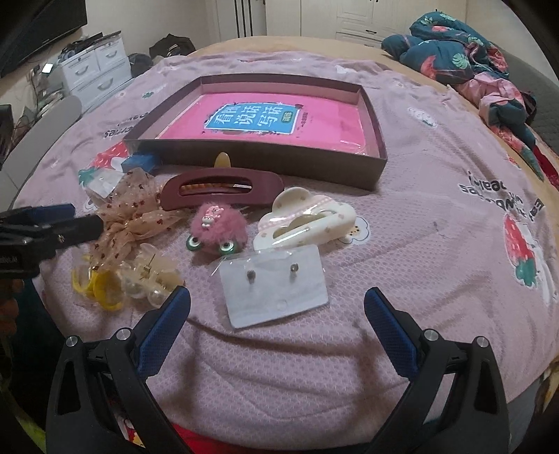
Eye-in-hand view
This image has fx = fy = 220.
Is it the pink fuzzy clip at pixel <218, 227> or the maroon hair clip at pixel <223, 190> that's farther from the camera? The maroon hair clip is the farther one.
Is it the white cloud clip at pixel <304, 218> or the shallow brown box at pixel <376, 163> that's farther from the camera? The shallow brown box is the farther one.
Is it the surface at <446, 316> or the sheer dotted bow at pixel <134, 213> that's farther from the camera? The sheer dotted bow at pixel <134, 213> is the farther one.
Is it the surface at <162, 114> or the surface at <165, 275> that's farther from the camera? The surface at <162, 114> is the farther one.
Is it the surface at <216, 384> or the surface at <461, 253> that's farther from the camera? The surface at <461, 253> is the farther one.
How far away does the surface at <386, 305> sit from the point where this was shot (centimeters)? I'd say 9.0 centimeters.
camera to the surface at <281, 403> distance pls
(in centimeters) It's about 10.1 centimeters away.
